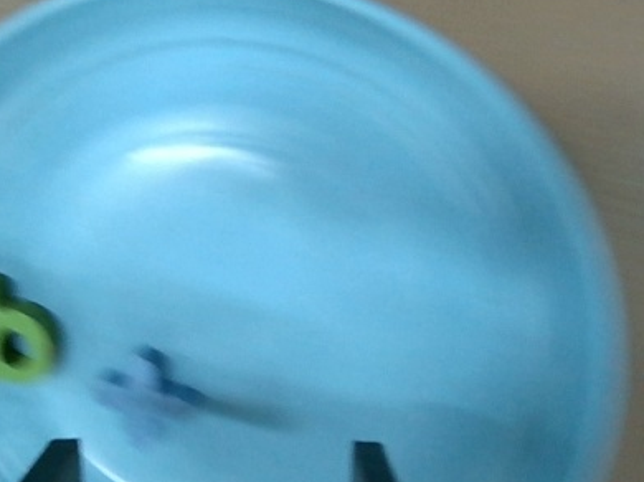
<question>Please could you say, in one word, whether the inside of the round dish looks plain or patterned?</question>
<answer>Plain</answer>
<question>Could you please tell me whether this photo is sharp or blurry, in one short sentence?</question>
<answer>The photo is blurry.</answer>
<question>Give the depth of the blurred blue-purple letter at (156, 395) relative to the camera. Report lengths in cm.</question>
<answer>Around 18.6 cm.</answer>
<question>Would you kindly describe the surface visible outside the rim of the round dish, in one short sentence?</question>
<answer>It is a plain brown or tan surface.</answer>
